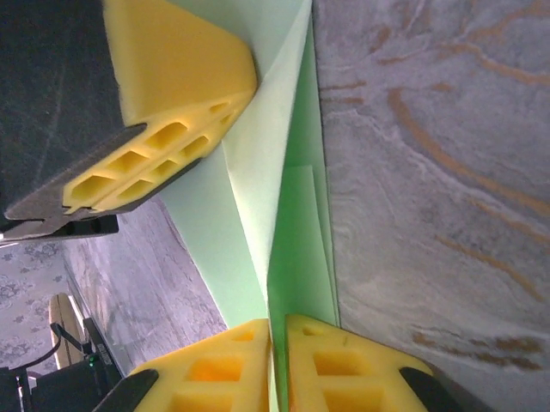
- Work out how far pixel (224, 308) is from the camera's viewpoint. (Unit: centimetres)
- Close to 13.3 centimetres.
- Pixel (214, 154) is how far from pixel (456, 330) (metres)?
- Approximately 0.090 metres.
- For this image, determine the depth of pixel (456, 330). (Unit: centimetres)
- 6.2 centimetres.
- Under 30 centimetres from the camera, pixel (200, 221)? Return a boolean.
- true
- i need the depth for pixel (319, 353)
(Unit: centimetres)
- That's 7.0 centimetres.
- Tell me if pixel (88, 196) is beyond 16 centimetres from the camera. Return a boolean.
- false
